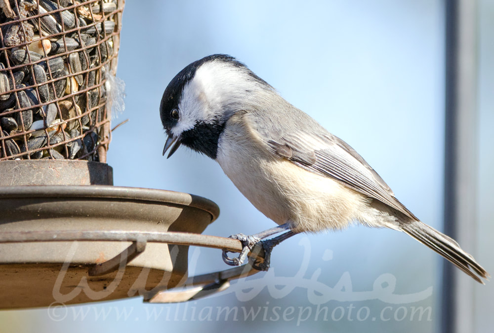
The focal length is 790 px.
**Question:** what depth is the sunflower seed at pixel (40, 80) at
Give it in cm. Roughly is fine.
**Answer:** 22 cm.

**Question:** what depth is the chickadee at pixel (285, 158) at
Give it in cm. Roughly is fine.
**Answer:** 25 cm.

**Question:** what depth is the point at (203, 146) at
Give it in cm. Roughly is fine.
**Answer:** 26 cm.

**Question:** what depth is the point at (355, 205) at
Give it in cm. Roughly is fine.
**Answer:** 26 cm.

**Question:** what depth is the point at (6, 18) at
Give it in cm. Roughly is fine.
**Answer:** 22 cm.

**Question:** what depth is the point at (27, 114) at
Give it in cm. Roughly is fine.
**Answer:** 22 cm.

